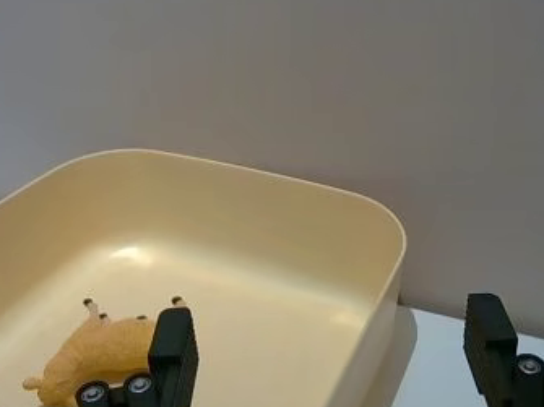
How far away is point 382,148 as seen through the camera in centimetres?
35.7

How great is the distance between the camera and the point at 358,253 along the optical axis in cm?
39.0

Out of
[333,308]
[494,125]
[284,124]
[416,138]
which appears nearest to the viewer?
[494,125]

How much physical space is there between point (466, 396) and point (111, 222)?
266 millimetres

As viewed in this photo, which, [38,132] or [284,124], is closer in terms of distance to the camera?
[284,124]

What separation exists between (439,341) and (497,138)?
0.436 ft

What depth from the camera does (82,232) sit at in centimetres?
45.5

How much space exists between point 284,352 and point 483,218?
14.1cm

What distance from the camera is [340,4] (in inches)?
12.49

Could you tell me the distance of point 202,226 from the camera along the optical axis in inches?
17.50

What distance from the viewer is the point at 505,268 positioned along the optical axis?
1.201ft

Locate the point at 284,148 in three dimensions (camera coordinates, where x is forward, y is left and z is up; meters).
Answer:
(0.388, -0.008, 0.034)

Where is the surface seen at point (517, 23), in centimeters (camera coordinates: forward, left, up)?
(28.4, -11.2, 8.3)

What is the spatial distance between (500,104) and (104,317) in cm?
27.4

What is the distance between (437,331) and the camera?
38.9 centimetres

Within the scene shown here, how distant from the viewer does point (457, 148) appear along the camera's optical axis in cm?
33.5

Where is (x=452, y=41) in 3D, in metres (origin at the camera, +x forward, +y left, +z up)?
(0.303, -0.087, 0.079)

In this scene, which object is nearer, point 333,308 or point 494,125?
point 494,125

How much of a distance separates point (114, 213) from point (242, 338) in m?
0.14

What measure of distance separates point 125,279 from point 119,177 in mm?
71

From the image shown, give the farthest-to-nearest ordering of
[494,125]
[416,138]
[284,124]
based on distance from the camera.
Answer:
[284,124], [416,138], [494,125]

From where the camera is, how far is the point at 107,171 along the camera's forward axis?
1.463 feet
